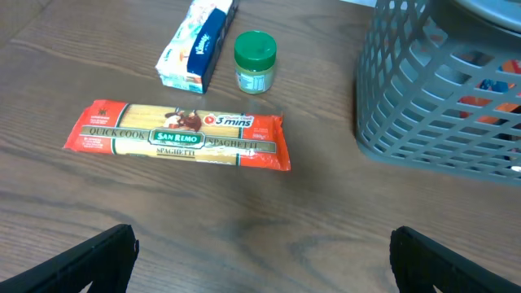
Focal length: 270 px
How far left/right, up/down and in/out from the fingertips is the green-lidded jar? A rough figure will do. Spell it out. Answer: One centimetre left, three centimetres up and thirty-six centimetres forward
